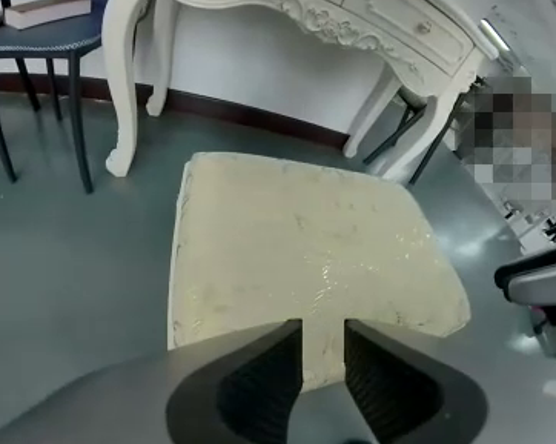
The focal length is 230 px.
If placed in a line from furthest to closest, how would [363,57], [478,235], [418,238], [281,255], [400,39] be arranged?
[478,235]
[363,57]
[400,39]
[418,238]
[281,255]

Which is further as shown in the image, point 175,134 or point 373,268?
point 175,134

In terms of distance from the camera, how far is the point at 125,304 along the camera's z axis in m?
0.500

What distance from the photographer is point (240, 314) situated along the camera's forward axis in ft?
0.536

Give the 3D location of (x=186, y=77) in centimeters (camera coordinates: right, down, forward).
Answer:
(-39.4, -58.4, 84.9)

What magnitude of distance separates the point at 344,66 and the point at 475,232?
1342mm

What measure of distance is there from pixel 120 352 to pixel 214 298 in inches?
18.48

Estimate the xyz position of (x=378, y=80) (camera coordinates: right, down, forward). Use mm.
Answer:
(437, -647, 877)

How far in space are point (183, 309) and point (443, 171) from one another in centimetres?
215.1

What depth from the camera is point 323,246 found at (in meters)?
0.220

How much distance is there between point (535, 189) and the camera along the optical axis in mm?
1614

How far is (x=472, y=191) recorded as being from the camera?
5.479ft

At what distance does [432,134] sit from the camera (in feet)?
2.091

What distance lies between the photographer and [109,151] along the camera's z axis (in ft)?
2.343

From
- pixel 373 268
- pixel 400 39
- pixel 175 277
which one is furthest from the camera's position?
pixel 400 39

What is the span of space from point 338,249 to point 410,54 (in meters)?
0.567

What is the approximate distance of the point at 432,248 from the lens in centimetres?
28.2

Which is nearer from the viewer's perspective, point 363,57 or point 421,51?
point 421,51

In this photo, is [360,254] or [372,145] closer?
[360,254]

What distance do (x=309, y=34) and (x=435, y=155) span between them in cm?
200.1

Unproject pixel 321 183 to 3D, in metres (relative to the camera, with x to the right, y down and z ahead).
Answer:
(0.054, -0.048, 0.283)

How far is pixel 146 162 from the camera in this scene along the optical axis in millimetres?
753

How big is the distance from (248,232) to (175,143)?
0.799 m
